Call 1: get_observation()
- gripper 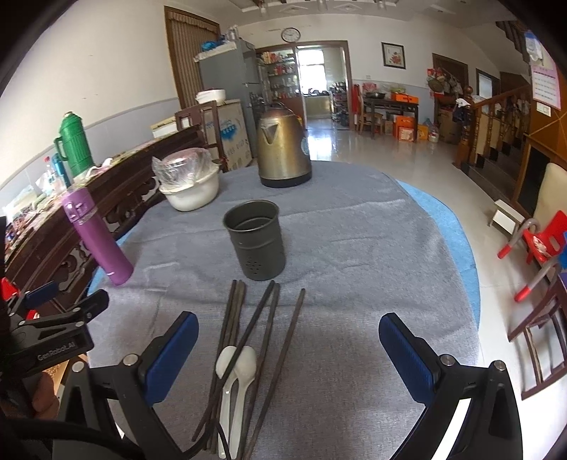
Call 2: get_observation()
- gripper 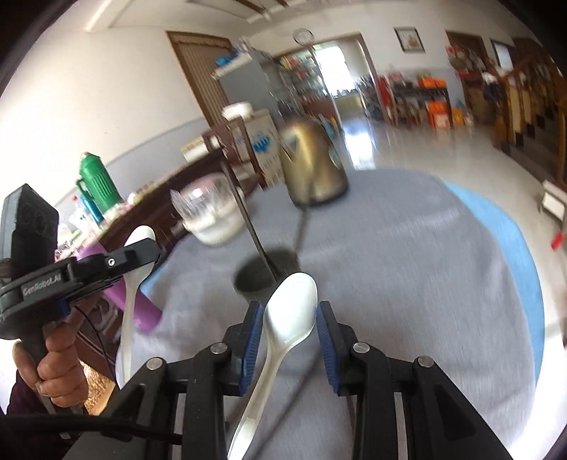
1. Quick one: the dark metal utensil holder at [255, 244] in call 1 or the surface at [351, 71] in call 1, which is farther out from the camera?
the surface at [351, 71] in call 1
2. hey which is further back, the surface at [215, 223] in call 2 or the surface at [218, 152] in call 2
the surface at [218, 152] in call 2
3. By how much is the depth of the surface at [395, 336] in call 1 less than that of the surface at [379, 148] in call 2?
2.387 m
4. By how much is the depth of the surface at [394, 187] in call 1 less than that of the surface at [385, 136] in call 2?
2.327 m
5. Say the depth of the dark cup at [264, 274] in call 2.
~0.245 m
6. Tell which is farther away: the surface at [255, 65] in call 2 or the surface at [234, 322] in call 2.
the surface at [255, 65] in call 2
